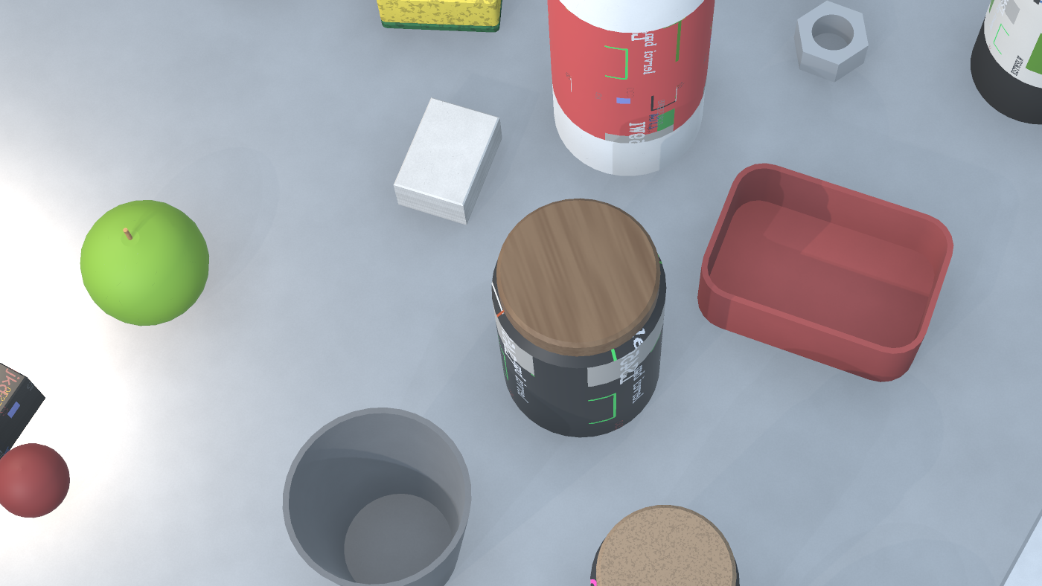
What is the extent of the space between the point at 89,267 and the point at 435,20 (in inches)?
10.15

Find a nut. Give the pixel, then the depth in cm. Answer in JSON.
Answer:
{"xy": [837, 25], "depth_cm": 100.3}

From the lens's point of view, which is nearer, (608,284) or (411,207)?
(608,284)

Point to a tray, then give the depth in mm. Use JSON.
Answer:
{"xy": [824, 271], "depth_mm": 948}

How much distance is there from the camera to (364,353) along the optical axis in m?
0.944

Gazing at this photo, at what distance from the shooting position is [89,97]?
1019 millimetres

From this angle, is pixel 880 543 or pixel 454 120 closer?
pixel 880 543

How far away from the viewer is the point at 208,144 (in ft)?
3.287

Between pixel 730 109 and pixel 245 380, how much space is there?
0.324m

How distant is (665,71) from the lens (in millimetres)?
879

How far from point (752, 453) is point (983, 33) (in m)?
0.279

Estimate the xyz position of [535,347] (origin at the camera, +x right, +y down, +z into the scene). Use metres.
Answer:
(0.007, 0.027, 0.817)

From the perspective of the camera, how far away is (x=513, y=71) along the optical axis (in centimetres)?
101.2

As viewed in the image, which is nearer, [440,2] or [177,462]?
[177,462]

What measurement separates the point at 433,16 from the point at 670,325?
0.786 ft

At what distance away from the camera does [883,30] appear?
1012mm

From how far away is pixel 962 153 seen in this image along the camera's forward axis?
0.977 metres

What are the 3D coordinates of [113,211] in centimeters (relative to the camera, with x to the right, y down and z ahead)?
(-22.3, -4.5, 92.2)

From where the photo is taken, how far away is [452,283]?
3.145ft
